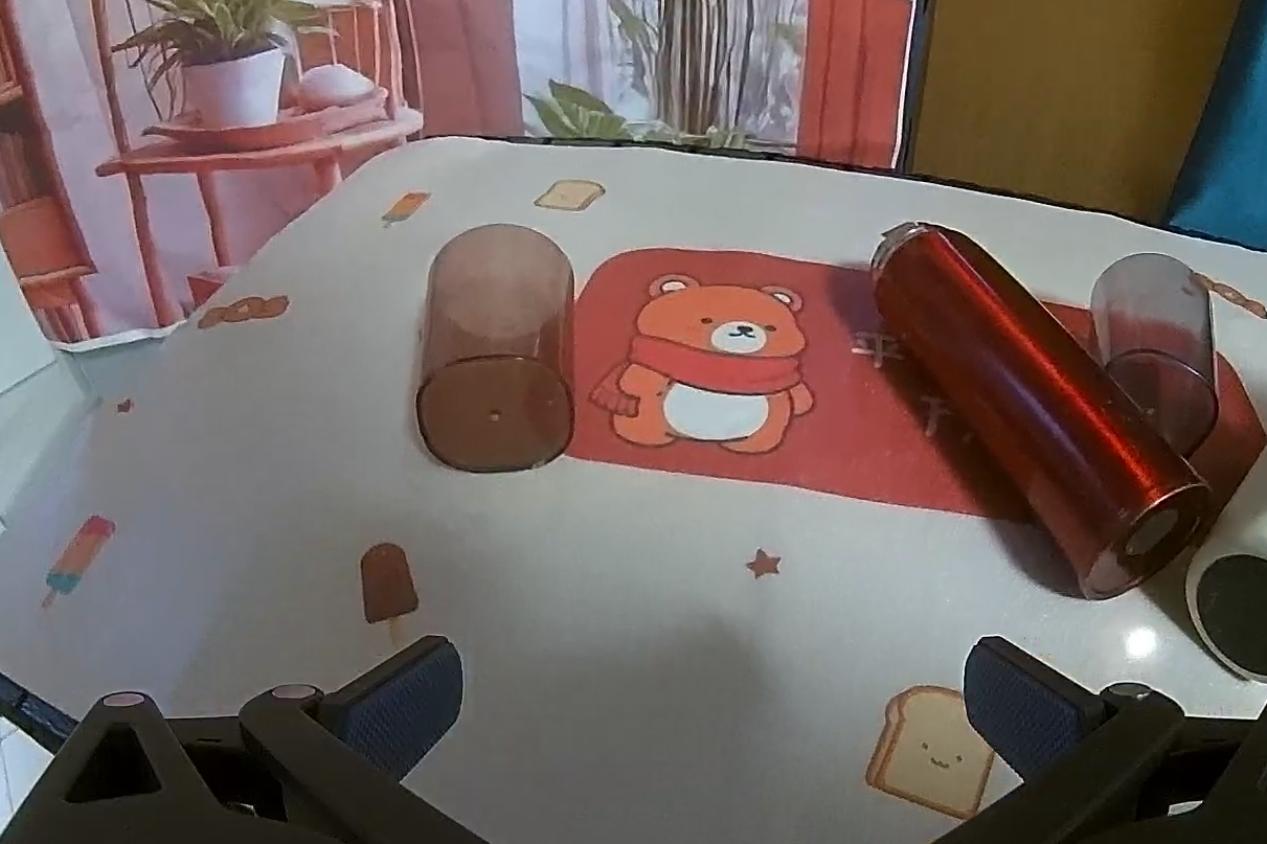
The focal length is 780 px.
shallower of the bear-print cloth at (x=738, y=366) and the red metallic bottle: The red metallic bottle.
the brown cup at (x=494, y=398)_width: 5.9cm.
